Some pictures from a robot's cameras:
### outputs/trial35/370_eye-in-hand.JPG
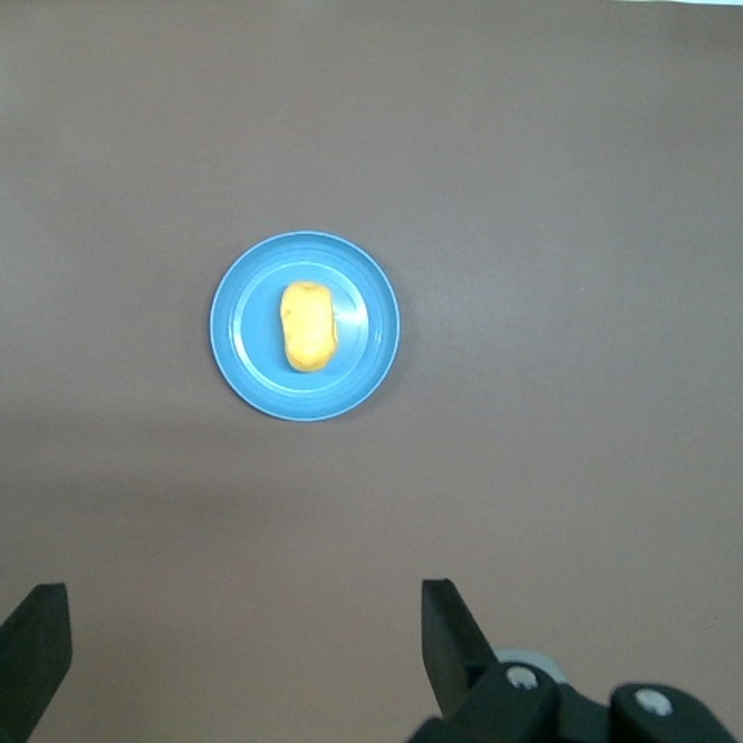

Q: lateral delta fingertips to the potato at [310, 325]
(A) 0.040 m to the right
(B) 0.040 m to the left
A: A
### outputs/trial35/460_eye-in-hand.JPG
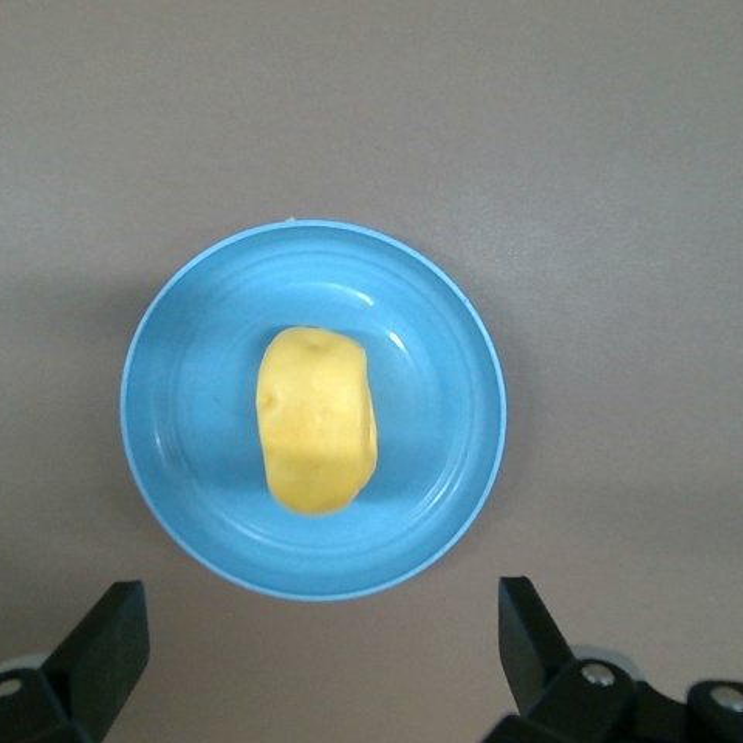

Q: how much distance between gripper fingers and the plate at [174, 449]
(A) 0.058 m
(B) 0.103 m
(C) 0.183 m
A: C
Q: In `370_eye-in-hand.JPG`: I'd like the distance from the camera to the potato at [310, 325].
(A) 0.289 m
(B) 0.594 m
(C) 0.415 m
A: B
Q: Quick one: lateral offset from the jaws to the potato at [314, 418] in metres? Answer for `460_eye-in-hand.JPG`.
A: 0.010 m to the left
